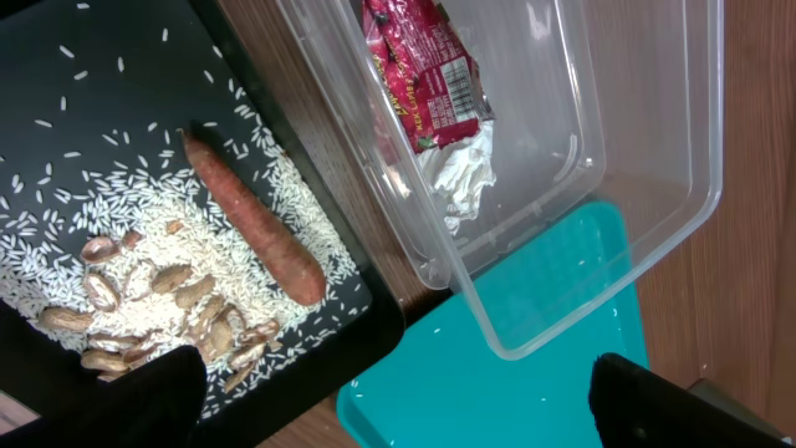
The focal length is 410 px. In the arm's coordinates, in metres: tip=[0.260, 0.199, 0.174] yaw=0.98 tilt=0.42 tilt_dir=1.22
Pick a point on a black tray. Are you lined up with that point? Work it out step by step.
Black tray: at (47, 381)
Spot straight below the gripper: (283, 184)
Offset right in the image ~ -0.141 m
Offset up in the image ~ -0.099 m
Image right, in the arm's axes = (cos(yaw), sin(yaw)) = (cos(0.98), sin(0.98)) = (0.557, 0.830)
Image up, in the arm's axes = (-sin(yaw), cos(yaw)) = (-0.830, 0.557)
Move = offset right * image right + offset up * image up = -0.141 * (0.557, 0.830) + (-0.099) * (-0.830, 0.557) = (0.004, -0.172) m
New position = tip + move = (0.260, 0.199) + (0.004, -0.172) = (0.264, 0.027) m
Distance to move = sqrt(0.004**2 + (-0.172)**2) = 0.172 m
Lined up (within 0.02 m)? 0.172 >= 0.02, so no
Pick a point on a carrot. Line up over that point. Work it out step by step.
Carrot: at (286, 256)
Spot straight below the gripper: (283, 184)
Offset right in the image ~ -0.004 m
Offset up in the image ~ -0.039 m
Image right, in the arm's axes = (cos(yaw), sin(yaw)) = (cos(0.98), sin(0.98)) = (0.557, 0.830)
Image up, in the arm's axes = (-sin(yaw), cos(yaw)) = (-0.830, 0.557)
Move = offset right * image right + offset up * image up = -0.004 * (0.557, 0.830) + (-0.039) * (-0.830, 0.557) = (0.030, -0.025) m
New position = tip + move = (0.260, 0.199) + (0.030, -0.025) = (0.290, 0.174) m
Distance to move = sqrt(0.030**2 + (-0.025)**2) = 0.039 m
Already lined up (within 0.02 m)? 0.039 >= 0.02, so no
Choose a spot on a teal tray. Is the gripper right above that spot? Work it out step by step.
Teal tray: at (443, 396)
Spot straight below the gripper: (283, 184)
Offset right in the image ~ 0.127 m
Offset up in the image ~ -0.215 m
Image right, in the arm's axes = (cos(yaw), sin(yaw)) = (cos(0.98), sin(0.98)) = (0.557, 0.830)
Image up, in the arm's axes = (-sin(yaw), cos(yaw)) = (-0.830, 0.557)
Move = offset right * image right + offset up * image up = 0.127 * (0.557, 0.830) + (-0.215) * (-0.830, 0.557) = (0.249, -0.014) m
New position = tip + move = (0.260, 0.199) + (0.249, -0.014) = (0.509, 0.185) m
Distance to move = sqrt(0.249**2 + (-0.014)**2) = 0.249 m
Lined up (within 0.02 m)? 0.249 >= 0.02, so no
